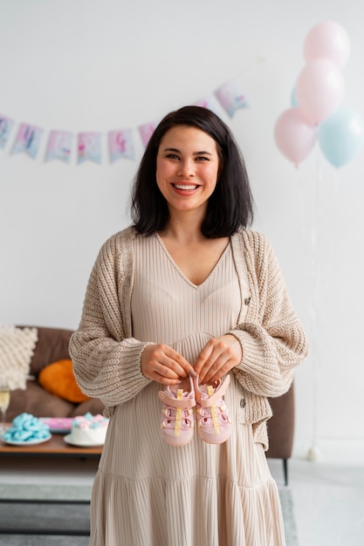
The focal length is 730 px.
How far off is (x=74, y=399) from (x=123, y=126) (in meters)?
1.66

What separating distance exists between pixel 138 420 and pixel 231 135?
2.10 ft

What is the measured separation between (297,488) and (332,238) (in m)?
1.48

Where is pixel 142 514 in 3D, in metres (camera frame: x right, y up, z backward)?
(-0.08, -0.48, -1.46)

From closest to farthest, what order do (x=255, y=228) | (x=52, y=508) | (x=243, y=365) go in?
(x=243, y=365) → (x=52, y=508) → (x=255, y=228)

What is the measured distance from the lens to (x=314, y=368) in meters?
4.25

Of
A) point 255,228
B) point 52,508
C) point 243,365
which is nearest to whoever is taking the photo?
point 243,365

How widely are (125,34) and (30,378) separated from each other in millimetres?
2142

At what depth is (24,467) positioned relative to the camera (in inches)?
150

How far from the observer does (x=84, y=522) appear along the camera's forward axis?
304 cm

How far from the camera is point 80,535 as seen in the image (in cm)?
282

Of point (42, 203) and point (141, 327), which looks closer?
point (141, 327)

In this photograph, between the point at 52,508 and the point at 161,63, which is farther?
the point at 161,63

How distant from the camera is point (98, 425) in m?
3.24

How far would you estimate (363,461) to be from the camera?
414cm

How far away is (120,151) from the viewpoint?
14.6ft

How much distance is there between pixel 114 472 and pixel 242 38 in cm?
340

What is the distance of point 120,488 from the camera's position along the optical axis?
1.49 meters

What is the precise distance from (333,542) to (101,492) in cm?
167

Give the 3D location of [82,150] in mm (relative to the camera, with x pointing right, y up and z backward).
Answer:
(-611, 754, -4500)

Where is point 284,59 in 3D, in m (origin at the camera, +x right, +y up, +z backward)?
(0.60, 1.25, -4.30)

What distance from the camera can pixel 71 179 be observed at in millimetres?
4535

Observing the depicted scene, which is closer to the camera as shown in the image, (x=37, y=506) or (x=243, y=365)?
(x=243, y=365)
